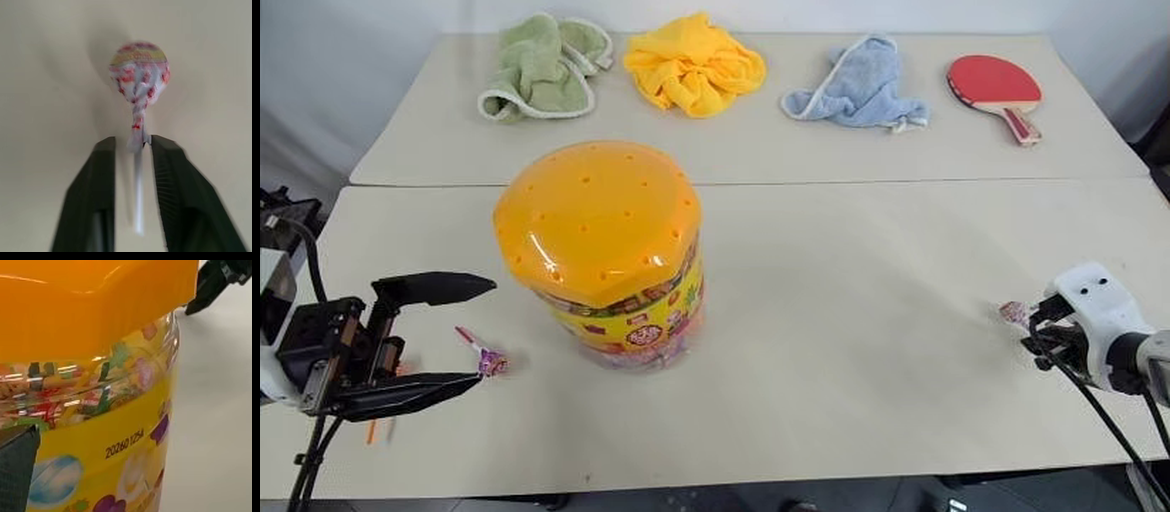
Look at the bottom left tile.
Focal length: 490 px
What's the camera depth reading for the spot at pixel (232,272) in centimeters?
roughly 55.4 centimetres

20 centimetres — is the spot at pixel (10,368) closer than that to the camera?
yes

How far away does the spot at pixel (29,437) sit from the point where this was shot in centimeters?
roughly 9.5 centimetres

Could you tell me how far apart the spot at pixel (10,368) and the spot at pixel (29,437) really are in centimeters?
roughly 2.4 centimetres

